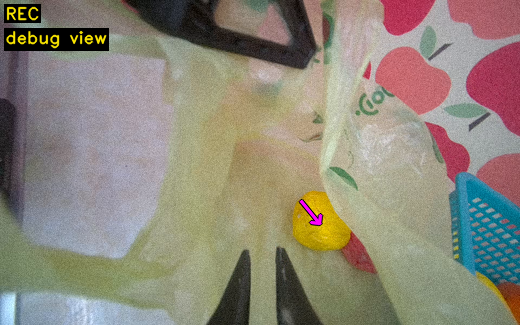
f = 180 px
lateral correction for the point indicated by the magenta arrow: Right.
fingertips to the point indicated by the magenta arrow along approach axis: 9.8cm.
